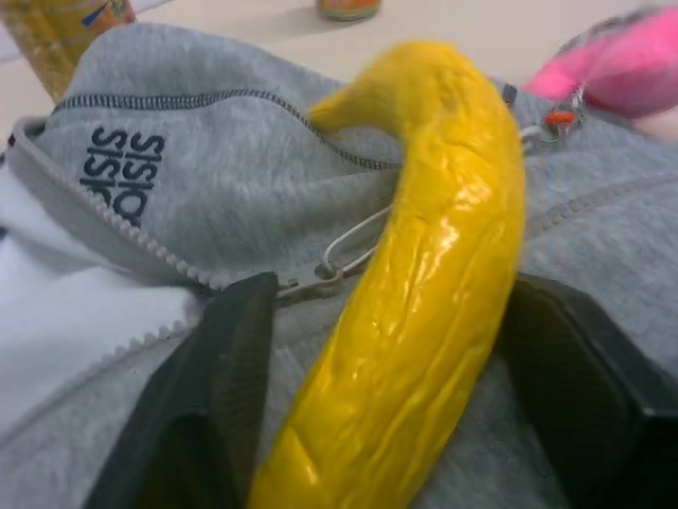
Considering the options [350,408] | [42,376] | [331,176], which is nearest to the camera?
[350,408]

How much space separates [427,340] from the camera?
0.069 metres

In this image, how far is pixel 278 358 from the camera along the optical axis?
0.092 meters

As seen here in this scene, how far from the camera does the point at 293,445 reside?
0.222 feet

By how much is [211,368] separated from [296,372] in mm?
27

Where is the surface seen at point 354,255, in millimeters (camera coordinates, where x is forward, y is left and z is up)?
(112, -4, 0)

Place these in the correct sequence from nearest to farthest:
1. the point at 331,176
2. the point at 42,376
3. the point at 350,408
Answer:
the point at 350,408
the point at 42,376
the point at 331,176

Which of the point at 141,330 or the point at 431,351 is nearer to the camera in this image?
the point at 431,351

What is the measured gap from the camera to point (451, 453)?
7.7cm

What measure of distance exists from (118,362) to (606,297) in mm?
108

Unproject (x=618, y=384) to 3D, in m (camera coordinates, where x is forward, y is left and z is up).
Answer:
(0.059, -0.040, -0.018)

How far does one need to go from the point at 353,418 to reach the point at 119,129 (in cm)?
12.6

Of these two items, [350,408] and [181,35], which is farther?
[181,35]

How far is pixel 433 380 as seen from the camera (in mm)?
69

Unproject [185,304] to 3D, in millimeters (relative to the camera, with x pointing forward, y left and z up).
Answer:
(108, 40, -13)

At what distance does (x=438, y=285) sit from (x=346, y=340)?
18 millimetres

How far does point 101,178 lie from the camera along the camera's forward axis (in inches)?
5.05

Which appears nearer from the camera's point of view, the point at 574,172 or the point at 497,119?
the point at 497,119

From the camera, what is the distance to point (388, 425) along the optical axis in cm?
6.6

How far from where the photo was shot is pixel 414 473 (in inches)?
2.72

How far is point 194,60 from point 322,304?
0.367 feet

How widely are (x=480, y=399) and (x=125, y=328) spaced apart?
8.4 centimetres

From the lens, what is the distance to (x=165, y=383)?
6.3 centimetres
